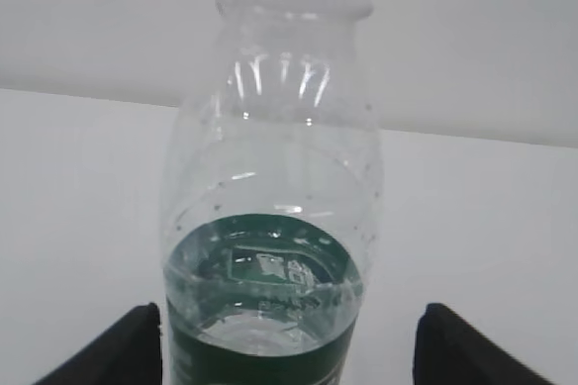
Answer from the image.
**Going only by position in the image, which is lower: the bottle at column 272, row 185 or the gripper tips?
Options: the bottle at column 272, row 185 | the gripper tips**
the gripper tips

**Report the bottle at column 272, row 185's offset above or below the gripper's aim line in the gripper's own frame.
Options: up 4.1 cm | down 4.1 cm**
down 4.1 cm

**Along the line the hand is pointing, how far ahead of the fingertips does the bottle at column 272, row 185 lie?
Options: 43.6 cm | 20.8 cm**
20.8 cm

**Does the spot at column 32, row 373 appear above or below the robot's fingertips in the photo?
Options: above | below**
below

